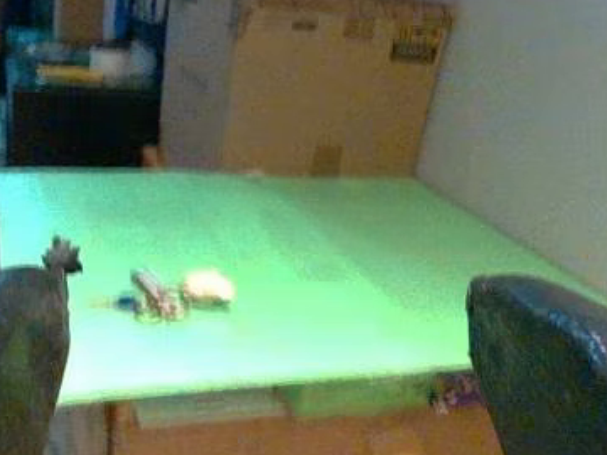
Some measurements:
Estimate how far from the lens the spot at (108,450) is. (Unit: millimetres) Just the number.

561

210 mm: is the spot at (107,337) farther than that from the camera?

yes

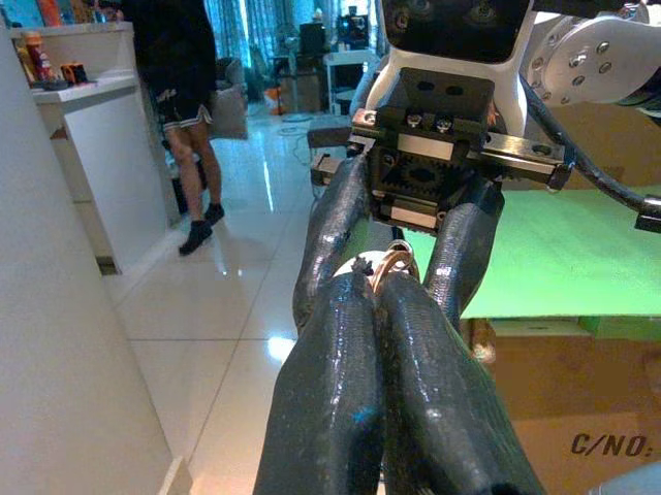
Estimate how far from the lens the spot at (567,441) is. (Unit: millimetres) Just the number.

640

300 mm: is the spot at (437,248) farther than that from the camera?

no

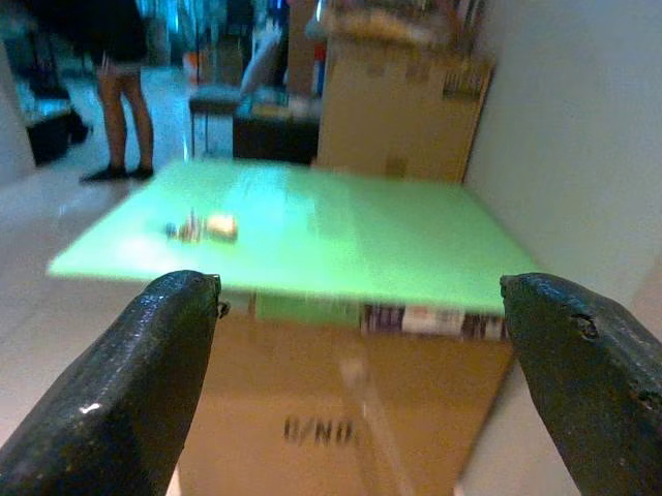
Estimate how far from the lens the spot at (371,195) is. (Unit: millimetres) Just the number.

785

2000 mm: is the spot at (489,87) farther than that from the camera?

no

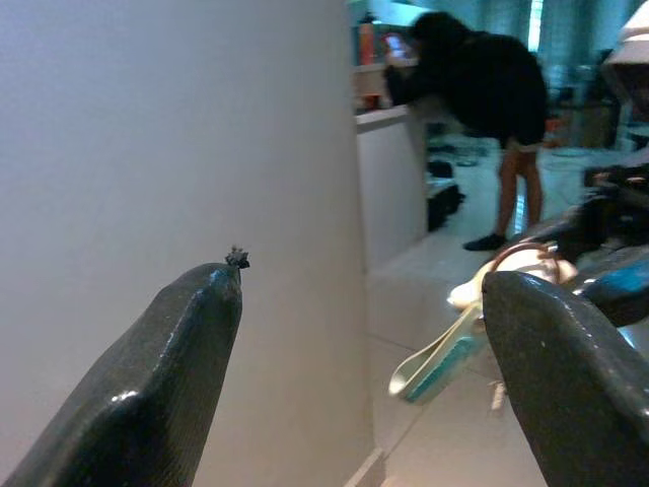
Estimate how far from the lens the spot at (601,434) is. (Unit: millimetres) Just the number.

62

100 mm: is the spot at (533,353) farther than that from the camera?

no

